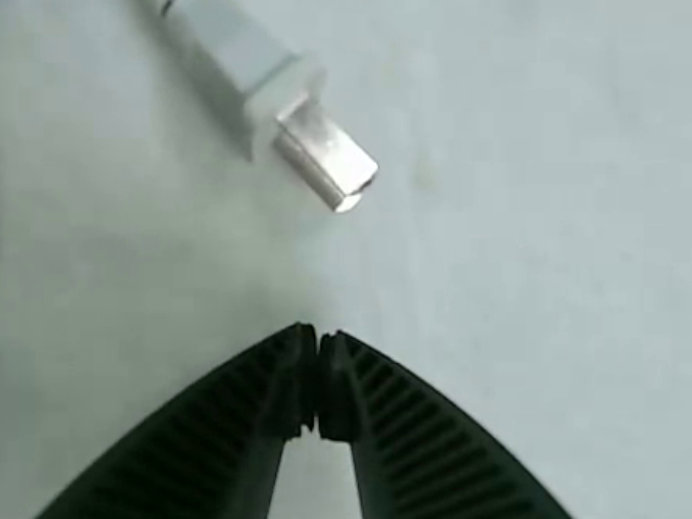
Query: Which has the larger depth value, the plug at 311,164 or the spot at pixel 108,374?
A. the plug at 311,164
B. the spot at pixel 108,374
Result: B
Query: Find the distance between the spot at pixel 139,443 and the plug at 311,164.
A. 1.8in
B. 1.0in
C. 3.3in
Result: A
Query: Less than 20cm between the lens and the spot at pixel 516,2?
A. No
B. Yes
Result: B
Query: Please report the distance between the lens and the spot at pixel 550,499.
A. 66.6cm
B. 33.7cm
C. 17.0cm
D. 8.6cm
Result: D
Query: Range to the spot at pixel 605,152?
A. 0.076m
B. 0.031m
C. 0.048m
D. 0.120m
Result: D
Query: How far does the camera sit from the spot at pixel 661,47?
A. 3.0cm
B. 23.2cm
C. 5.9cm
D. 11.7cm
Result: D
